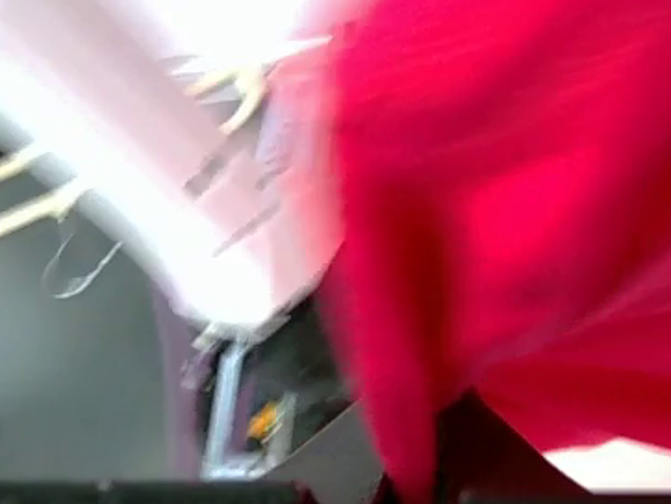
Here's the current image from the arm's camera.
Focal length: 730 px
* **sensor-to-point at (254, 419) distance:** 44 cm
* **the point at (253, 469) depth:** 43 cm
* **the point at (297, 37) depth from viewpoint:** 62 cm
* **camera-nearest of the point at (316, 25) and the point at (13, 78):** The point at (13, 78)
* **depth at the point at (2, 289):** 56 cm
